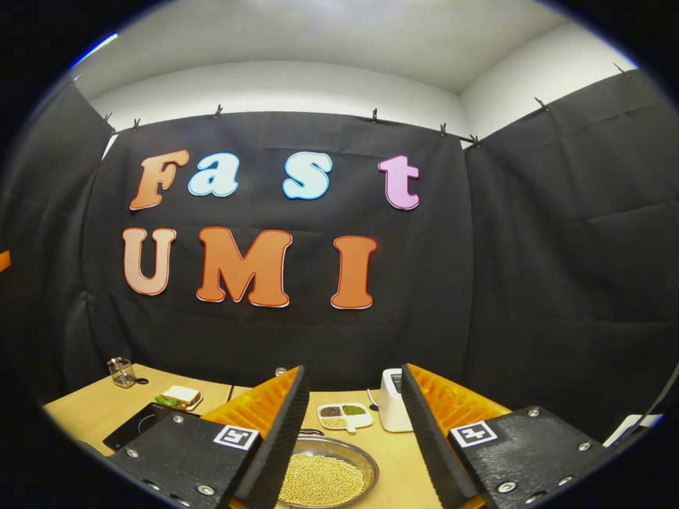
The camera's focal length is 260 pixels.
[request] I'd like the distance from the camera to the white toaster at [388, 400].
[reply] The camera is 53.6 centimeters from the white toaster at [388, 400].
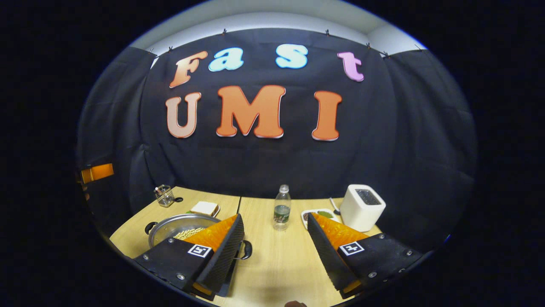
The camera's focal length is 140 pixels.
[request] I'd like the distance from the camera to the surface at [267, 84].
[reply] The camera is 55.8 centimeters from the surface at [267, 84].
